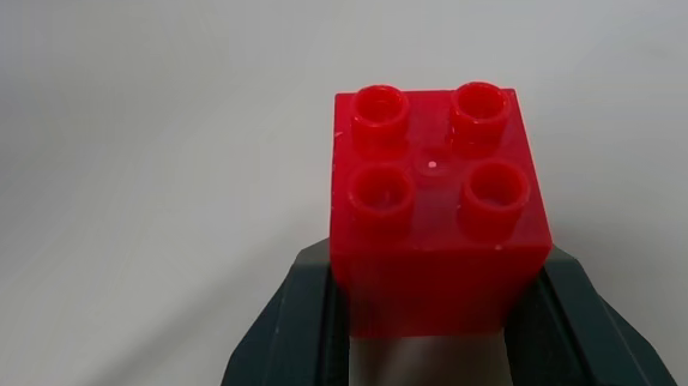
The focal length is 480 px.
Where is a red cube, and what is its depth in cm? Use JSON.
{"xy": [439, 231], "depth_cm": 6.8}
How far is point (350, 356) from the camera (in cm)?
9.2
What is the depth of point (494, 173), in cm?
7.0
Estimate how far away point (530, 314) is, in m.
0.07
